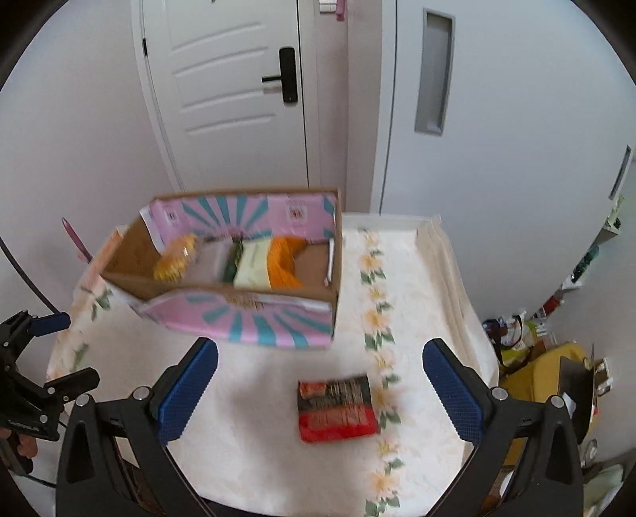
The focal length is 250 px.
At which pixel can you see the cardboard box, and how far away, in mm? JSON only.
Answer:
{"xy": [254, 326], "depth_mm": 257}

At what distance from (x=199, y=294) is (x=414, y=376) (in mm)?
245

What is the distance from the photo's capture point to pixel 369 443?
0.199 meters

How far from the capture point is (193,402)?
7.8cm

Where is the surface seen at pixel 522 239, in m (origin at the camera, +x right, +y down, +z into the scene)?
(0.492, -0.078, 0.430)

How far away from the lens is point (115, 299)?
32.6 centimetres

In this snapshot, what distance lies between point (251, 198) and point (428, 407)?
347 mm

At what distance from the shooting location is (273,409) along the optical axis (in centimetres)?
22.8

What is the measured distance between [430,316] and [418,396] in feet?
0.361

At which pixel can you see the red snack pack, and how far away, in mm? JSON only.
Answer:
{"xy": [336, 409], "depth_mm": 213}

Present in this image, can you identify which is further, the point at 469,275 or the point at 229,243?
the point at 469,275

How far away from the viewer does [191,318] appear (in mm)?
261

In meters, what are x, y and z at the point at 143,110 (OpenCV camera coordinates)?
(-0.884, -0.814, 0.783)

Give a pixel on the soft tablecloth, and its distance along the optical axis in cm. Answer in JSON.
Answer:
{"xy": [278, 469], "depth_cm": 18.3}

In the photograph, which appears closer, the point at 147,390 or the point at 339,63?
the point at 147,390

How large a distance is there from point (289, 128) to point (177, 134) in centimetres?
60.4

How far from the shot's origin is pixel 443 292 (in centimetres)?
29.6

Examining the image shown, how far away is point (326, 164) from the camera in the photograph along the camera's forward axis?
3.714 ft

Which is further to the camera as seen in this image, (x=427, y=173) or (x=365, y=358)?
(x=427, y=173)

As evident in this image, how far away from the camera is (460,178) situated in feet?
1.112
